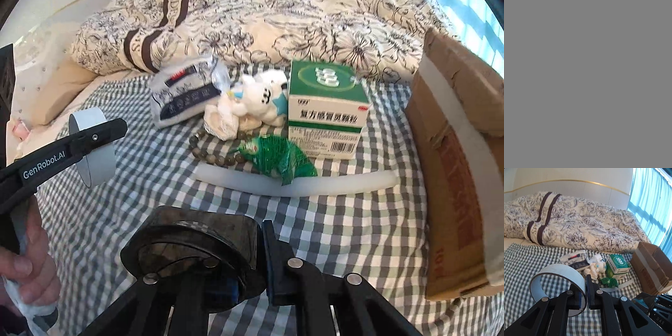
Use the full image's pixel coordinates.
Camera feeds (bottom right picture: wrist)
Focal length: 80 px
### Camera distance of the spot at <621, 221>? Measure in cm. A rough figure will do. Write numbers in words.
sixty centimetres

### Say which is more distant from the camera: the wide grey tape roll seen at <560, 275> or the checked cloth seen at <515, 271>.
the checked cloth

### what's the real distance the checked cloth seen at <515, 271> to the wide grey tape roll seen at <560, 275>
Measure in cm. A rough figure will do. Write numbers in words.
thirty-five centimetres

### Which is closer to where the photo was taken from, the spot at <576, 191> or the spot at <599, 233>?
the spot at <599, 233>

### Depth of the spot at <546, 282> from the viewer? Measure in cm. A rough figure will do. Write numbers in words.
twenty-six centimetres

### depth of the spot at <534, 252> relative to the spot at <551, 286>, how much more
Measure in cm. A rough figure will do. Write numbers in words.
eleven centimetres

